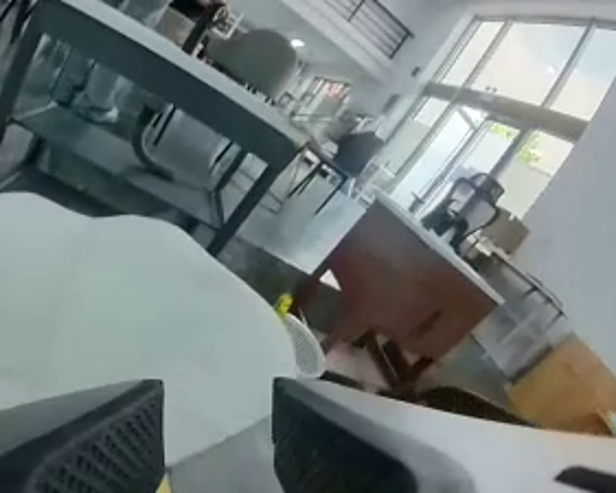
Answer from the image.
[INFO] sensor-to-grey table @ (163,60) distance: 2 feet
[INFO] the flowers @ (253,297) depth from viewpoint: Not in frame
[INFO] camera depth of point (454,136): 18 feet
